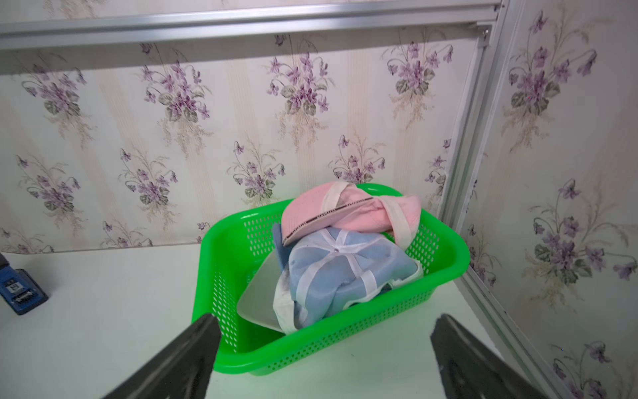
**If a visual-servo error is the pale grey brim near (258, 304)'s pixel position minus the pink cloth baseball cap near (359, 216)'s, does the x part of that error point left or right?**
left

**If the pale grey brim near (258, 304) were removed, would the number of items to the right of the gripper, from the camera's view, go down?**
no

